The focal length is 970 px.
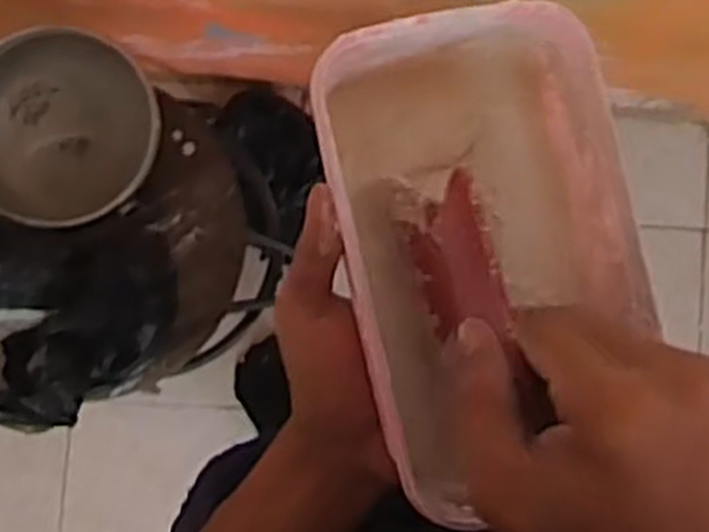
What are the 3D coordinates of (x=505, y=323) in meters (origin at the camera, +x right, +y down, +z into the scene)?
(0.050, 0.019, 0.320)

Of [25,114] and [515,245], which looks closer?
[515,245]

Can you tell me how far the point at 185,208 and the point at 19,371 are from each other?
0.225 meters

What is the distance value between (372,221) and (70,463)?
1.166m

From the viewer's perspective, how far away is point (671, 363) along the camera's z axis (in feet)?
0.887

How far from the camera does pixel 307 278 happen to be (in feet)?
1.342

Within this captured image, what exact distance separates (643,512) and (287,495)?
0.193m

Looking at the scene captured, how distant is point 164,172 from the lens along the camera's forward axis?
0.997 m

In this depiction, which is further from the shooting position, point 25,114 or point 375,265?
point 25,114

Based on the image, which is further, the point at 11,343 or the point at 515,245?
the point at 11,343

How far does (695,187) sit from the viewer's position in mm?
1406

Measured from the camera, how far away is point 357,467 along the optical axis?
42.7 cm

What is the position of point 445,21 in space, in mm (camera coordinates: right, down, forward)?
(34, -93, 361)

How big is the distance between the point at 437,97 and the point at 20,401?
0.577 meters

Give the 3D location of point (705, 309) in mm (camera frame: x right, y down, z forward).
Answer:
(513, 63, 1389)

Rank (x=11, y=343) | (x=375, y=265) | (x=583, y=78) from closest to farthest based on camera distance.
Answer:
(x=583, y=78) → (x=375, y=265) → (x=11, y=343)

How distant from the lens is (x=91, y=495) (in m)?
1.452

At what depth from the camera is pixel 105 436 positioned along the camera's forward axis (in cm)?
144.5

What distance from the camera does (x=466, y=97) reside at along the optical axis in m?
0.411

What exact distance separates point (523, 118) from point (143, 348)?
1.974ft

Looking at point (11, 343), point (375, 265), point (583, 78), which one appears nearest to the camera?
point (583, 78)

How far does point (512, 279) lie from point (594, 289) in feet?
0.140

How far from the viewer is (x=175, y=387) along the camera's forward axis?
1446 millimetres
